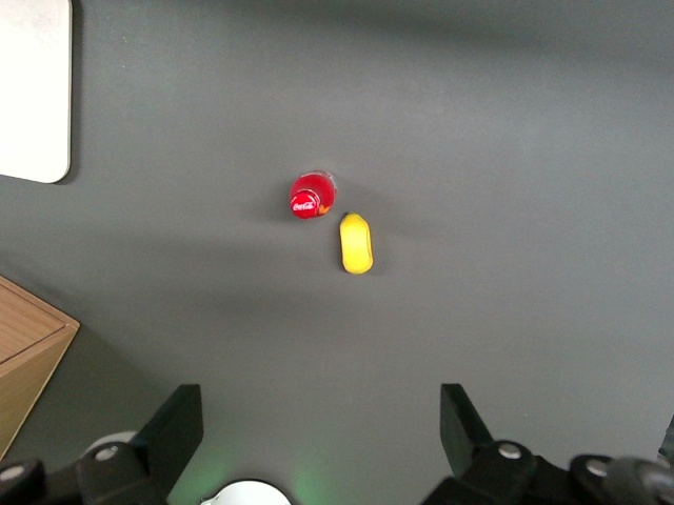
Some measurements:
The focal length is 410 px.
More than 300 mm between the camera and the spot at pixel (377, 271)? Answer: yes
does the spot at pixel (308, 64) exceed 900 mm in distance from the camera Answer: no
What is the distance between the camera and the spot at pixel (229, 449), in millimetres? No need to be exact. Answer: 684 mm
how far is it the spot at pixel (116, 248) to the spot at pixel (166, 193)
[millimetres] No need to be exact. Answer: 119 mm
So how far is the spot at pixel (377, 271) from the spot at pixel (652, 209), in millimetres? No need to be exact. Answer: 402 mm
